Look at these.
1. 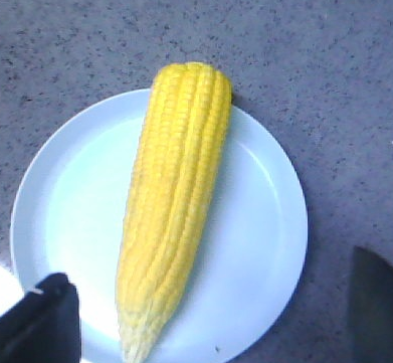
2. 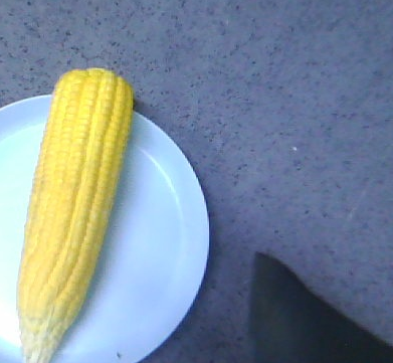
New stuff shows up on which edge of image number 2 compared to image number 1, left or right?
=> right
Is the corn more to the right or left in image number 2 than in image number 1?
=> left
